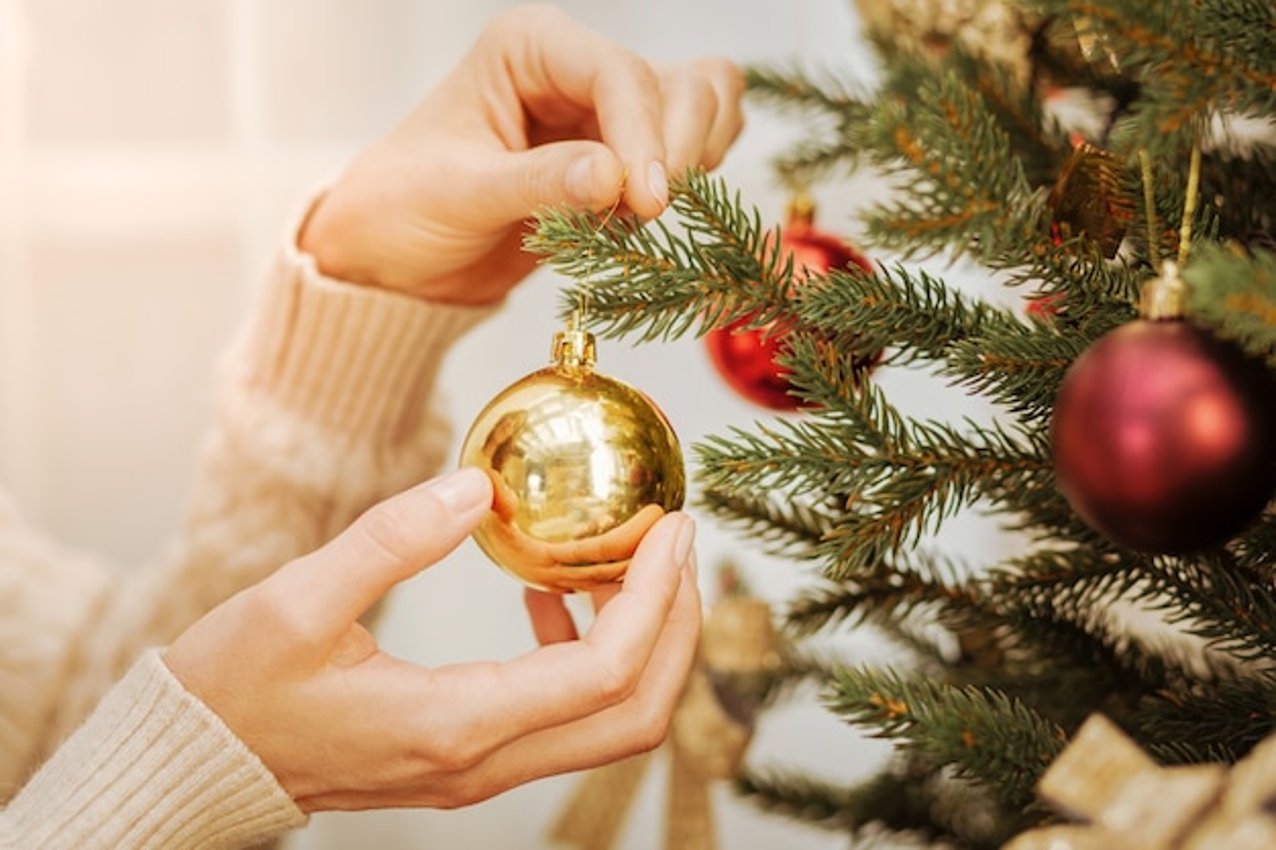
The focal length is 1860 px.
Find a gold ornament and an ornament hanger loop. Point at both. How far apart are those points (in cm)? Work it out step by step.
Gold ornament: pixel (573, 471), depth ≈ 48.3 cm
Ornament hanger loop: pixel (1168, 280), depth ≈ 41.9 cm
Gap across the image ≈ 14.3 cm
Depth gap = 48.3 - 41.9 = 6.4 cm
Straight-line distance = √(gap across the image² + depth gap²) = √(14.3² + 6.4²) = 15.7 cm
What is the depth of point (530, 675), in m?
0.484
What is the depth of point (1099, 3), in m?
0.412
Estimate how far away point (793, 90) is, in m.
0.657
